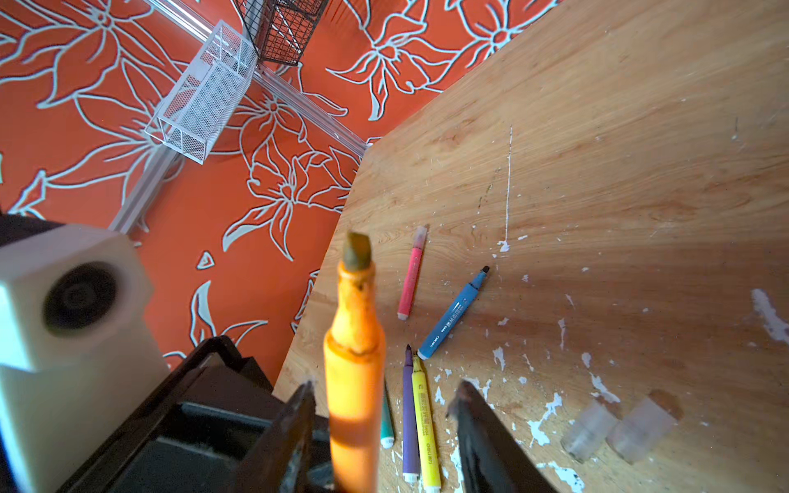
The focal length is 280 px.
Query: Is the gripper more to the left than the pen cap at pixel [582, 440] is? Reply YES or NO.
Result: YES
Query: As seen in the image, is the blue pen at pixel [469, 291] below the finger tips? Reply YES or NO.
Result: NO.
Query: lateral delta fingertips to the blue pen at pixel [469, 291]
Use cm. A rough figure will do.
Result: 9 cm to the right, roughly.
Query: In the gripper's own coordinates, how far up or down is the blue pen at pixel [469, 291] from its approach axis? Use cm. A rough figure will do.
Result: Move the gripper 10 cm down.
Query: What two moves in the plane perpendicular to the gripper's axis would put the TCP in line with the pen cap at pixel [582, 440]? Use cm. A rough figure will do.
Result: The alignment correction needed for the pen cap at pixel [582, 440] in the tool frame is 13 cm to the right and 10 cm down.
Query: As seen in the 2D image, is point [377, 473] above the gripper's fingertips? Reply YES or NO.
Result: NO.
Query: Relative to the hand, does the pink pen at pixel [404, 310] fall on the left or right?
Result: I'd say right.
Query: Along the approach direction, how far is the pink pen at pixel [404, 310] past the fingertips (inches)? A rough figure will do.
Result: About 9 in, forward only.
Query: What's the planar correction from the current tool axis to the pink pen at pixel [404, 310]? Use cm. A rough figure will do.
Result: Go 3 cm to the right and 17 cm down.
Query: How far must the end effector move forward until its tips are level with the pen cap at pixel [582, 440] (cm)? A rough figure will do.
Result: Roughly 4 cm.
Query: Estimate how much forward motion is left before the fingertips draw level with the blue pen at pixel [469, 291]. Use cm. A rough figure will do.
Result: 18 cm.
